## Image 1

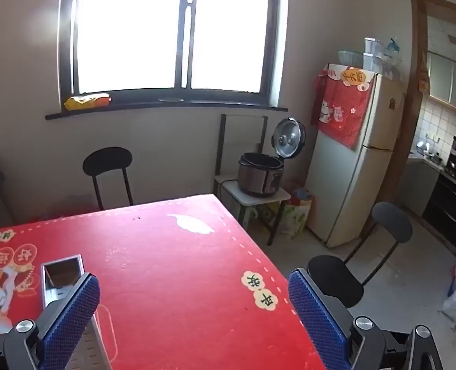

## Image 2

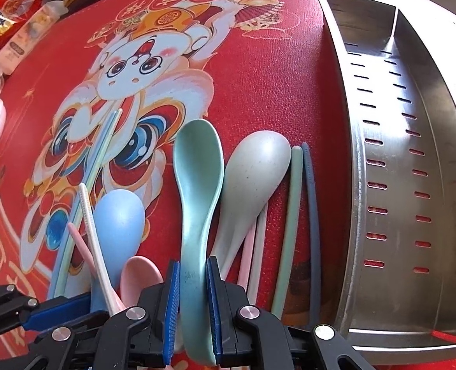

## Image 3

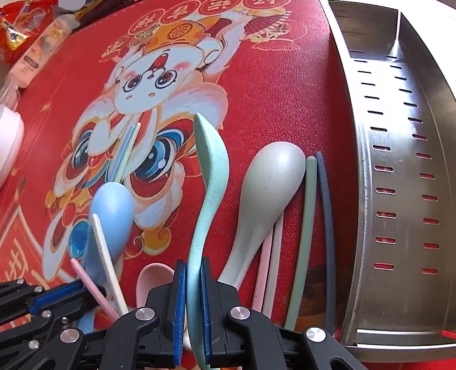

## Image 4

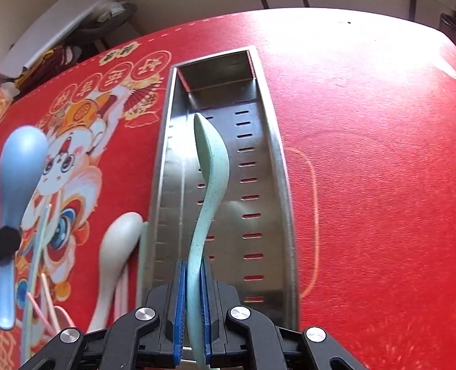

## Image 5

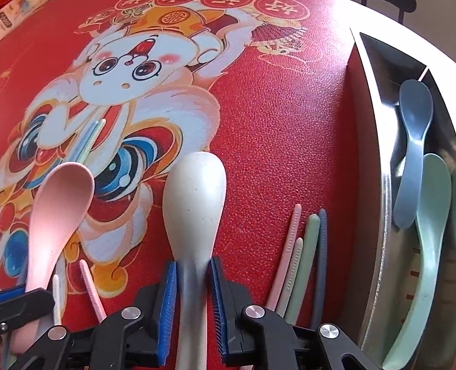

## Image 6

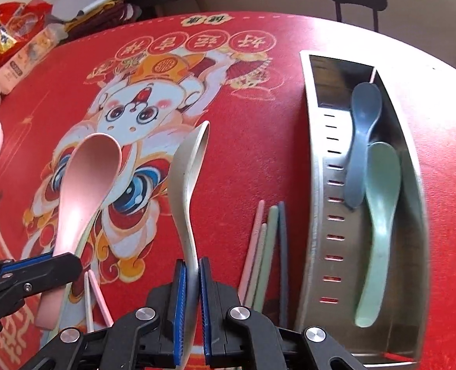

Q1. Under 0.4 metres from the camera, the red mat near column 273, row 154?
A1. Yes

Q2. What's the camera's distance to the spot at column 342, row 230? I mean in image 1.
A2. ~1.74 metres

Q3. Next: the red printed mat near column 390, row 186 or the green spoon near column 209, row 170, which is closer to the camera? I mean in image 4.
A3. The green spoon

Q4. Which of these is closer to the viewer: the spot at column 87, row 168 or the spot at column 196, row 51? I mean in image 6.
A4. The spot at column 87, row 168

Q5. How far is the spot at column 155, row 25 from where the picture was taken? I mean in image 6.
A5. ~0.42 metres

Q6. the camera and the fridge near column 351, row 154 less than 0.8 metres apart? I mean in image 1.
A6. No

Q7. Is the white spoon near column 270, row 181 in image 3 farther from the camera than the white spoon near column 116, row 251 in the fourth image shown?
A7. No

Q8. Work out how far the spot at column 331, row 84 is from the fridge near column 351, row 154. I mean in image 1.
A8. ~0.53 metres

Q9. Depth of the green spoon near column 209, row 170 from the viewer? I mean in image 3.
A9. ~0.12 metres

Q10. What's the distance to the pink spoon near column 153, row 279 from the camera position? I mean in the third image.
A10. ~0.14 metres

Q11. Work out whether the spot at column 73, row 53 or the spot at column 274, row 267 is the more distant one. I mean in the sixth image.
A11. The spot at column 73, row 53

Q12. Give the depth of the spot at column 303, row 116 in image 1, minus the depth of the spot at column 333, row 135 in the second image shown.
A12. 1.68 metres

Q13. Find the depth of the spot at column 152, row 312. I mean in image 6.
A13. ~0.07 metres

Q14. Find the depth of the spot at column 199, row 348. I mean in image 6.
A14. ~0.14 metres

